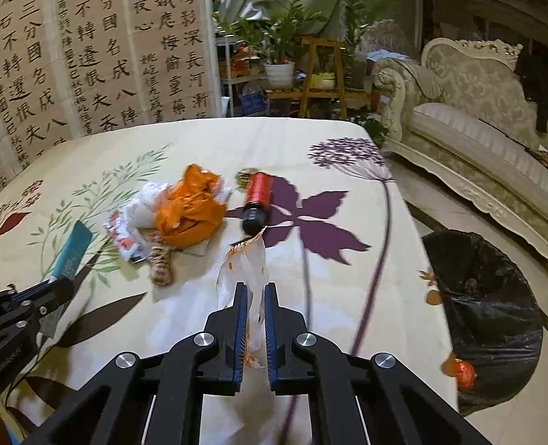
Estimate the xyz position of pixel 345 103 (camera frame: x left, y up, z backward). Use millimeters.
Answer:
(-375, 611, -1164)

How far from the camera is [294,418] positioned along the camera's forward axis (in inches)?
4.25

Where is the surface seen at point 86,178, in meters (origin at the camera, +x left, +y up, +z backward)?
(0.288, 0.071, -0.307)

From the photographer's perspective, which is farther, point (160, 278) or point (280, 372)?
point (160, 278)

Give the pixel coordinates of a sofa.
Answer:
(489,129)

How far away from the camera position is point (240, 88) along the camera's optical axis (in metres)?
1.29

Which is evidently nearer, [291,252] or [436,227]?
[291,252]

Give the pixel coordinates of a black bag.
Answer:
[489,305]

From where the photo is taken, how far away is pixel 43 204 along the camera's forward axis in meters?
0.26

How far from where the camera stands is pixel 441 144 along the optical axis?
1.17 metres

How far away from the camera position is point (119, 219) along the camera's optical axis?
0.20 metres

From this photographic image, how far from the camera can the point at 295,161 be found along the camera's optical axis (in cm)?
30.8

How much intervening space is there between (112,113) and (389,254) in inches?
39.95

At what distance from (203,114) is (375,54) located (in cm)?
217.6

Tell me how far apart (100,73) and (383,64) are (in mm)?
1523

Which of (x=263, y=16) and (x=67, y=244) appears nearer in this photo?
(x=67, y=244)

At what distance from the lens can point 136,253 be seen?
7.14 inches

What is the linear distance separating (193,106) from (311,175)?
3.006ft

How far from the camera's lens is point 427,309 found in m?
0.15
